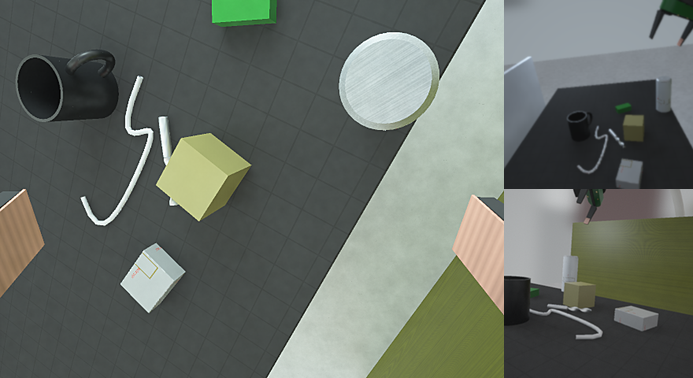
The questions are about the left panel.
Operator: Less than 10 inches from the camera: is that where the box at <152, 277> is? Reply YES or NO.
Robot: NO
Operator: From this vantage point, how far off is the block at <243, 12>? No need to be exact.
Robot: approx. 13 inches
Operator: I need to know which of the can at <389, 81> and the mug at <77, 85> is farther from the camera.
Robot: the mug
